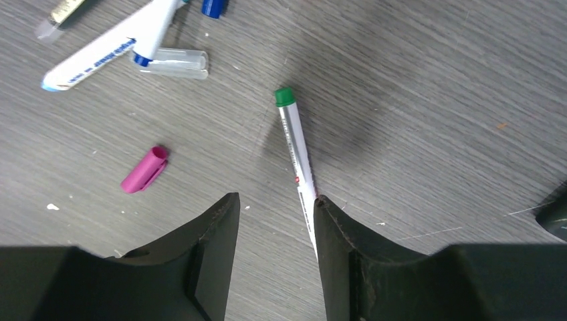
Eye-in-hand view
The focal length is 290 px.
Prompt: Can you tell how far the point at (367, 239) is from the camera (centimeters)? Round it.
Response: 9

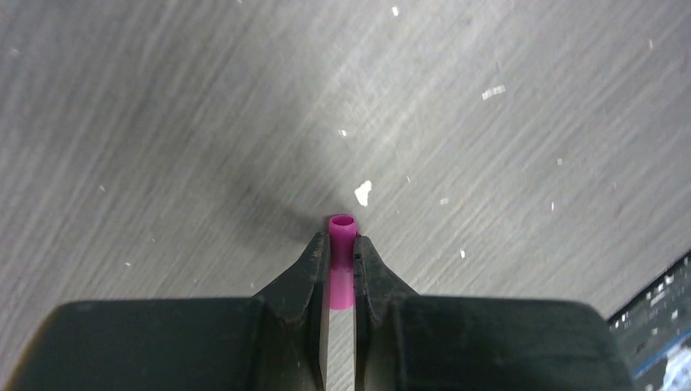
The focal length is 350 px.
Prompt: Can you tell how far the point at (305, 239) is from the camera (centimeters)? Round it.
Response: 15

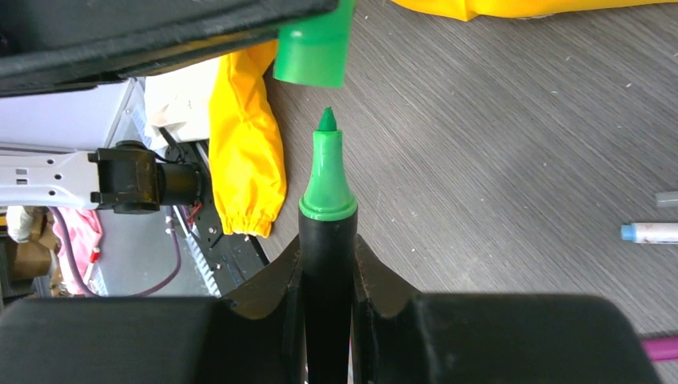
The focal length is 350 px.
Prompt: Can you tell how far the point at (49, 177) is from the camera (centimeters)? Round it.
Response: 37

